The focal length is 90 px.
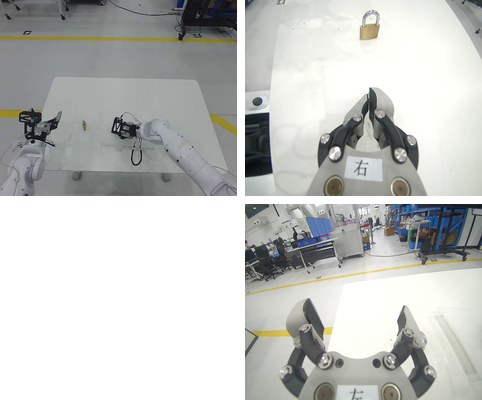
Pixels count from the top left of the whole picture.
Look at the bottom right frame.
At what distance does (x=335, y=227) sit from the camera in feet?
8.144

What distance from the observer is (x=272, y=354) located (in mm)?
978

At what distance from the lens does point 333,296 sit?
5.278 feet

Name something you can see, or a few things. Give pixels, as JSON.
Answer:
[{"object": "padlock", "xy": [423, 337]}]

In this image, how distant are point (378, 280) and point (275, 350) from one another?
1456mm

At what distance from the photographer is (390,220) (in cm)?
513.0

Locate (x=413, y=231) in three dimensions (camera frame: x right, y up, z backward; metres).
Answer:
(1.710, 2.253, -2.638)

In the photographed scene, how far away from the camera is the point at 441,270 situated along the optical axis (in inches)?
62.93

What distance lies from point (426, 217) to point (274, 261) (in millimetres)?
5320

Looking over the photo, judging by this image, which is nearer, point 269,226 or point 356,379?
point 356,379

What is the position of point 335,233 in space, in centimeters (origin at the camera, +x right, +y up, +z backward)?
(-70.7, 198.5, -245.3)

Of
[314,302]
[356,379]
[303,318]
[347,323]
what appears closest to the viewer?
[356,379]

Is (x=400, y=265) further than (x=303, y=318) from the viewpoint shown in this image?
Yes

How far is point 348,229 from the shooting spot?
241.3 centimetres

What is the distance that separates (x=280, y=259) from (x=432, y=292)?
4.771 meters

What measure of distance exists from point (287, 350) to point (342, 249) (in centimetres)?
287.6

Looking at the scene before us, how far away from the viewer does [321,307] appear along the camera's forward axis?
1.438 metres

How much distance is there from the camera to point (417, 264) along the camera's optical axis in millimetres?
1919
